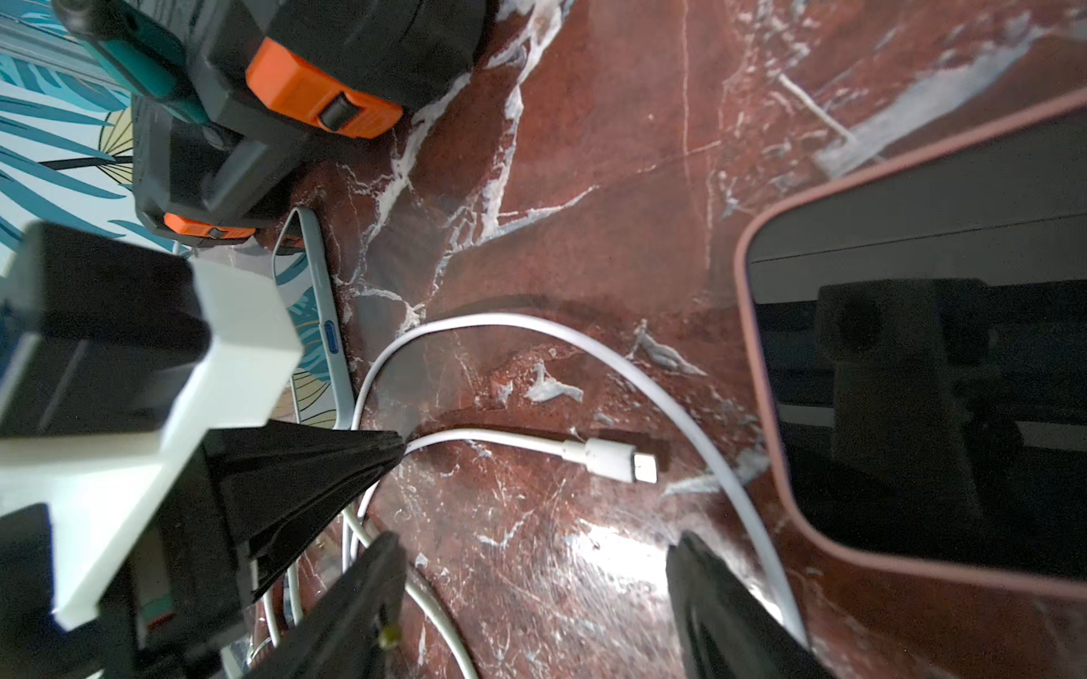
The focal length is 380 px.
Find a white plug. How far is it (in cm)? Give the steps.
Location: (609, 458)
Edge pixels: (562, 451), (657, 468)
Size in pixels = √((657 - 562)² + (468 - 451)²) = 97 px
Actual size ≈ 3.3 cm
Depth = focal length · actual size / size in pixels = 380 · 3.3 / 97 = 12.9 cm
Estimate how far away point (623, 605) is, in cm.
12.4
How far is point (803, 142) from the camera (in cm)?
9.1
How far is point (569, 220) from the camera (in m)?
0.135
